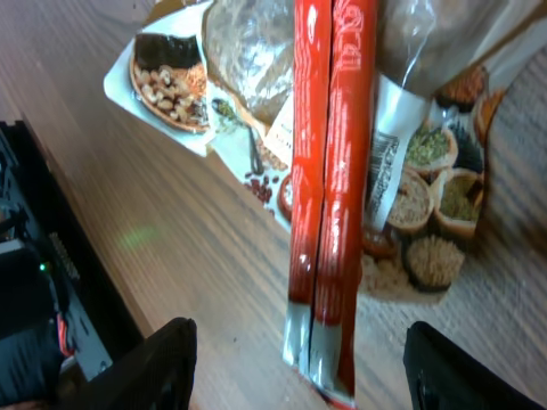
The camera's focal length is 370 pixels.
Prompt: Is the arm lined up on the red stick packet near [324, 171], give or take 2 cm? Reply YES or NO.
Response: NO.

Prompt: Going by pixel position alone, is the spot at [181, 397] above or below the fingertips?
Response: Below.

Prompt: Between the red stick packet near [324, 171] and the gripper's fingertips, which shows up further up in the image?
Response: The red stick packet near [324, 171].

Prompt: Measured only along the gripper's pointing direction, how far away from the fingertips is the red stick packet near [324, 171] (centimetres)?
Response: 1.1 cm.

